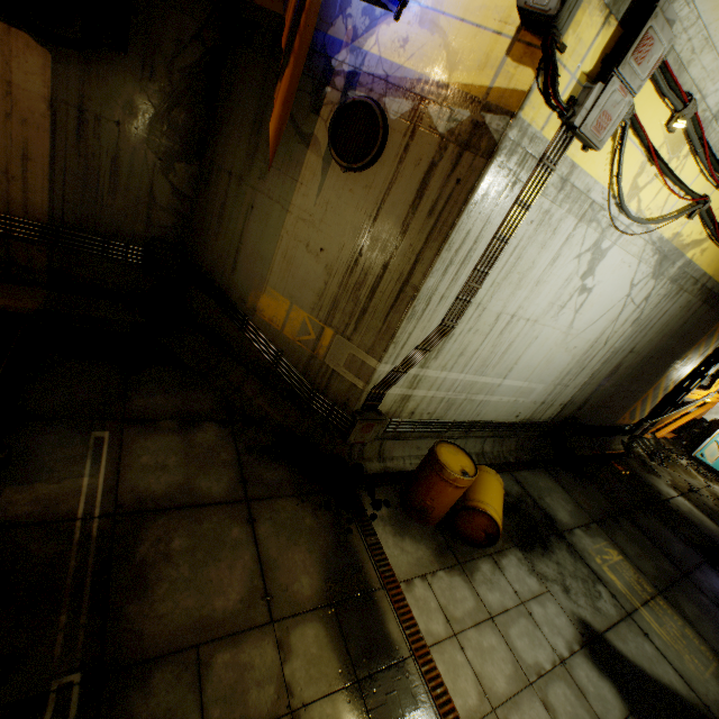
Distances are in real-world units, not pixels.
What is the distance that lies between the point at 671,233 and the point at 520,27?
4.74m

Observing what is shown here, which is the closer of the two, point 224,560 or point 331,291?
point 224,560

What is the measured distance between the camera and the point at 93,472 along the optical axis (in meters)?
4.35

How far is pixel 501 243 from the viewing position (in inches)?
187

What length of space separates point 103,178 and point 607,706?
1017 cm

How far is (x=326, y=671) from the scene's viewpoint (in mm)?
3699

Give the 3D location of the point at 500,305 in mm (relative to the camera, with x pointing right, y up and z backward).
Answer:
(2180, 842, -5559)

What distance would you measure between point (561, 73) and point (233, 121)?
433 cm

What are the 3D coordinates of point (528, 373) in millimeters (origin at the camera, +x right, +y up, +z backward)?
(3386, -281, -7199)

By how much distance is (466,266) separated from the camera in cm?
480

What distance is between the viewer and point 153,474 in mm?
4637

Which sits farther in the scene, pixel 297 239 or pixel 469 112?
pixel 297 239

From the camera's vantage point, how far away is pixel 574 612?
568 cm

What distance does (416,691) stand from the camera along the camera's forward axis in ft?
12.8

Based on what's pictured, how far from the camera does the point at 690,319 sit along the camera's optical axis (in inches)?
345

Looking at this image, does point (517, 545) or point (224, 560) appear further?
point (517, 545)

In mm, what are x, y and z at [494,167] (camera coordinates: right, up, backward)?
(1530, 2165, -4062)

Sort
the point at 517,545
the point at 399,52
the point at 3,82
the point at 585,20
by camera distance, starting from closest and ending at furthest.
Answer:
the point at 585,20, the point at 399,52, the point at 3,82, the point at 517,545

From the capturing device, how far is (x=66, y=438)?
4547 mm

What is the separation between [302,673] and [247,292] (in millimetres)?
5107

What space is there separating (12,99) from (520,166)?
254 inches

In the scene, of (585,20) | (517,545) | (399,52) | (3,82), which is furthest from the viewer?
(517,545)

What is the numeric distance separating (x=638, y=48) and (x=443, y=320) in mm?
3444
